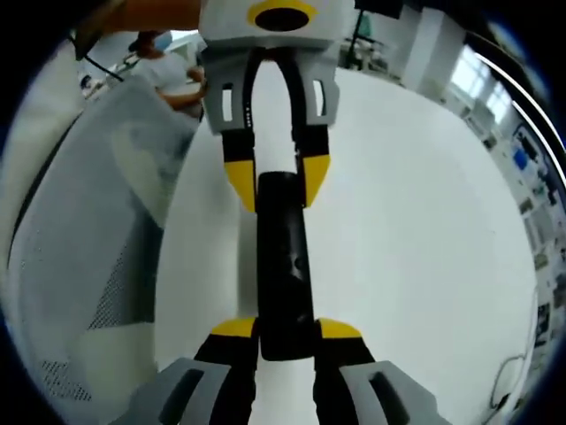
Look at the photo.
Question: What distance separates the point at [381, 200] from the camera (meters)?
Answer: Close to 0.215 m.

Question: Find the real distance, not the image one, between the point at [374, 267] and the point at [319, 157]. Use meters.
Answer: 0.128 m or so.

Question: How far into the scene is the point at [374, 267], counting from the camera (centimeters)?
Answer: It's 17.7 cm away.

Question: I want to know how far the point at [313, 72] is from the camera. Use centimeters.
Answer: Depth: 8.8 cm.

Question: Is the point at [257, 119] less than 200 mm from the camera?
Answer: no

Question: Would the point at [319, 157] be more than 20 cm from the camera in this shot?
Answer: no

